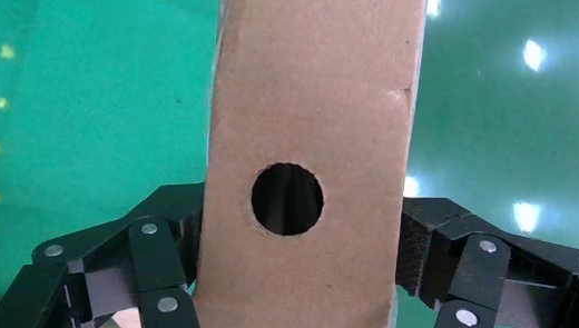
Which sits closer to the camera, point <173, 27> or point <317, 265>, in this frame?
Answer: Point <317, 265>
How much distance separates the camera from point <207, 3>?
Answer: Roughly 59.9 centimeters
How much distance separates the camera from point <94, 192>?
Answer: Roughly 52.9 centimeters
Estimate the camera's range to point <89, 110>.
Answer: Roughly 52.9 centimeters
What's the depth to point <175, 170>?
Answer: Roughly 57.3 centimeters
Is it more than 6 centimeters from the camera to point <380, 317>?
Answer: Yes
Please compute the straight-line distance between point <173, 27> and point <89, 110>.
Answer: Roughly 14.3 centimeters
